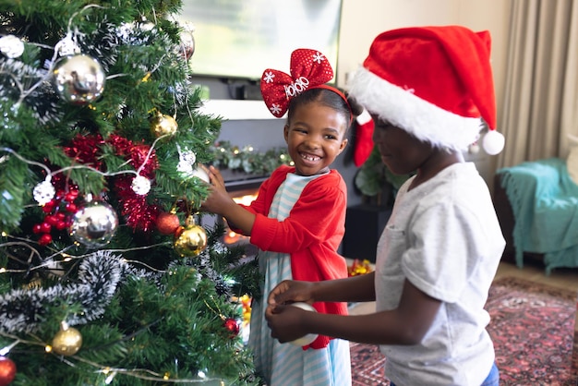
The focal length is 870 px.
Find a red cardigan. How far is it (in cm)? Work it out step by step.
Location: (307, 232)
Edge pixels: (288, 167), (325, 346)
Size in the image = √((325 - 288)² + (346 - 167)²) = 183 px
Physical size ≈ 38.7 cm
Distance from the camera = focal length × physical size / size in the image = 870 × 38.7 / 183 = 184.0 cm
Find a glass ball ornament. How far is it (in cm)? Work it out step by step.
Location: (79, 79)
Edge pixels: (56, 66), (102, 91)
Size in the image = √((102 - 56)² + (91 - 66)²) = 52 px
Physical size ≈ 8.1 cm
Distance from the camera = focal length × physical size / size in the image = 870 × 8.1 / 52 = 135.5 cm
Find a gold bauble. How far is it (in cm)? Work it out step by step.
Location: (190, 239)
Edge pixels: (184, 257), (192, 216)
Size in the image = √((192 - 184)² + (257 - 216)²) = 42 px
Physical size ≈ 7.5 cm
Distance from the camera = focal length × physical size / size in the image = 870 × 7.5 / 42 = 155.4 cm
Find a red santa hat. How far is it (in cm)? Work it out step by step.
Location: (432, 85)
Edge pixels: (367, 57), (495, 114)
Size in the image = √((495 - 367)² + (114 - 57)²) = 140 px
Physical size ≈ 23.1 cm
Distance from the camera = focal length × physical size / size in the image = 870 × 23.1 / 140 = 143.6 cm
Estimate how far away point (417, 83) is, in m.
1.433
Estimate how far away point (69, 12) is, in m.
1.402
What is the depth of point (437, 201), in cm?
139.8
